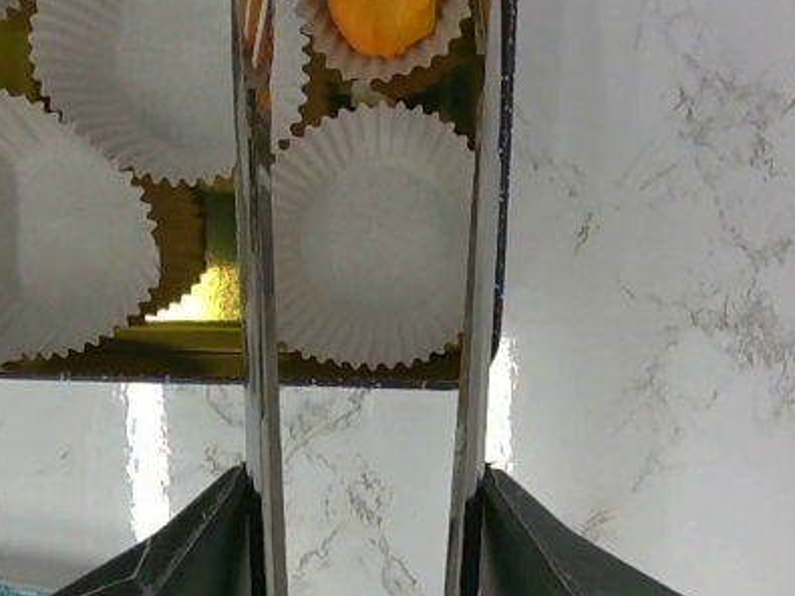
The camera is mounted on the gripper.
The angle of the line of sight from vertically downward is 5°.
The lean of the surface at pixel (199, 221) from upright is 79°.
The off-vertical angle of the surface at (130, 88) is 88°.
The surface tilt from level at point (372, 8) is 5°.
